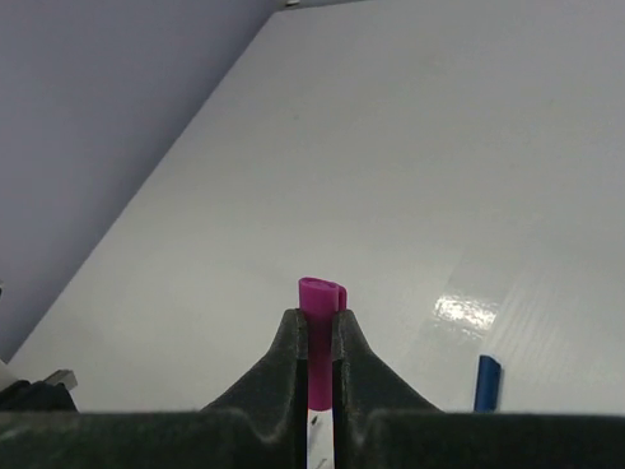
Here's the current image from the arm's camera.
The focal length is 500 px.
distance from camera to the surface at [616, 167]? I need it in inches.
approximately 14.4in
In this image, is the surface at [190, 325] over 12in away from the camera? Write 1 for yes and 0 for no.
1
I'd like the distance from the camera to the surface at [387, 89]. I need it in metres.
approximately 0.573m
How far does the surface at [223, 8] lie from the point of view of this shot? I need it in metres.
approximately 0.831m
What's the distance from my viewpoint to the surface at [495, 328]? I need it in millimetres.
approximately 346mm
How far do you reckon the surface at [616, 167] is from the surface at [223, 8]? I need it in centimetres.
approximately 67.1cm
